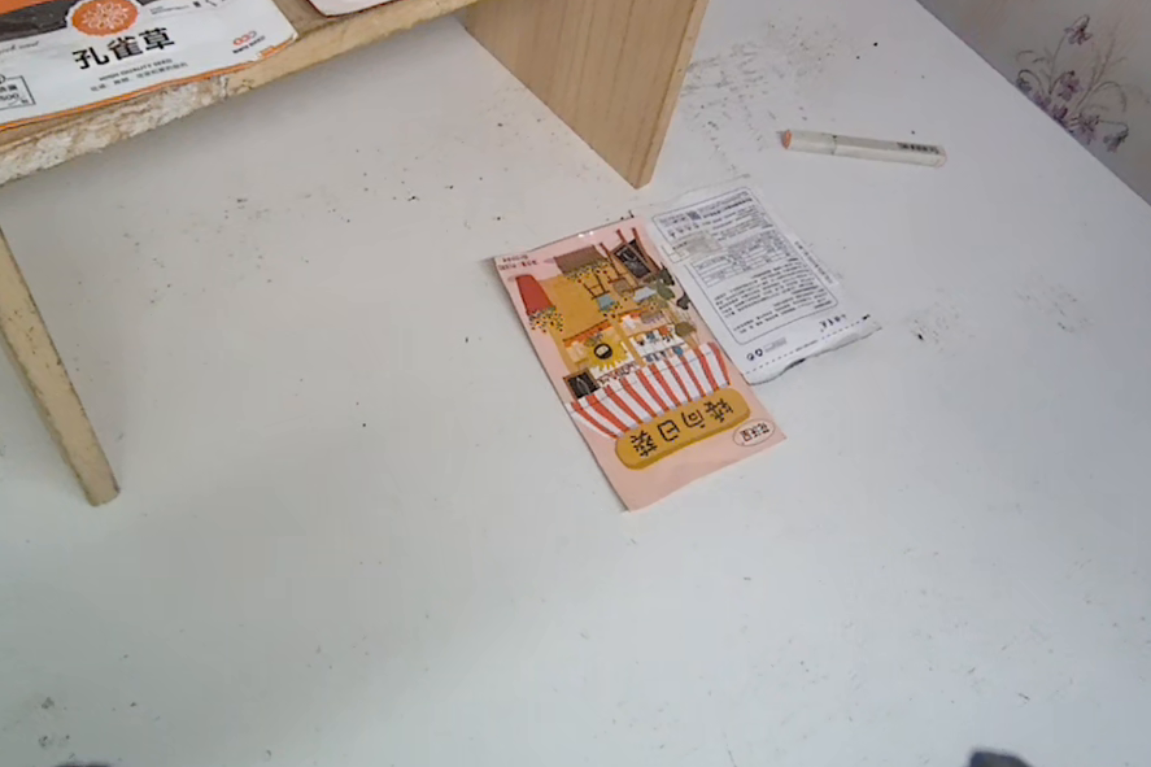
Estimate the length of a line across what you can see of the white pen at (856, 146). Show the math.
Actual size ≈ 13.3 cm
Endpoints: (781, 138), (944, 157)
Apparent size = sqrt((944 - 781)^2 + (157 - 138)^2) = 164 px
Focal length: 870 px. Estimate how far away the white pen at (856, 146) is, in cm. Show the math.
Distance = focal length * actual size / apparent size = 870 * 13.3 / 164 = 70.6 cm
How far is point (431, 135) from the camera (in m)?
0.619
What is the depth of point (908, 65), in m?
0.760
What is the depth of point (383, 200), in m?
0.575
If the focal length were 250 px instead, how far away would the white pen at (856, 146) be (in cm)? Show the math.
Distance = focal length * actual size / apparent size = 250 * 13.3 / 164 = 20.3 cm
